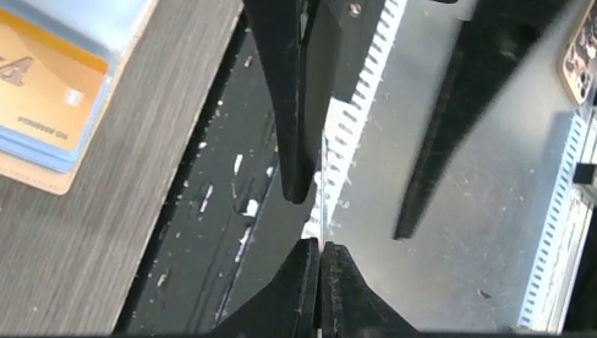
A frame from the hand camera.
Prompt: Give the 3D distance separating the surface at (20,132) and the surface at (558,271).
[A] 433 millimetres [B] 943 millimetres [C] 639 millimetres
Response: [C] 639 millimetres

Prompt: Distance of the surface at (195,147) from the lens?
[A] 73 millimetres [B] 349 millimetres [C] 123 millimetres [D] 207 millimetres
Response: [B] 349 millimetres

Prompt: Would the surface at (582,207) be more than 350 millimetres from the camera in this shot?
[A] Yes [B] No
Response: [A] Yes

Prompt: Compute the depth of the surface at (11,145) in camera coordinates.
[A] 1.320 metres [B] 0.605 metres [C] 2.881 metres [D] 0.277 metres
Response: [D] 0.277 metres

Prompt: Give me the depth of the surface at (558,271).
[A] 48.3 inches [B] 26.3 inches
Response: [B] 26.3 inches

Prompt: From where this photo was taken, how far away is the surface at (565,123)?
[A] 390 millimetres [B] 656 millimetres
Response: [B] 656 millimetres

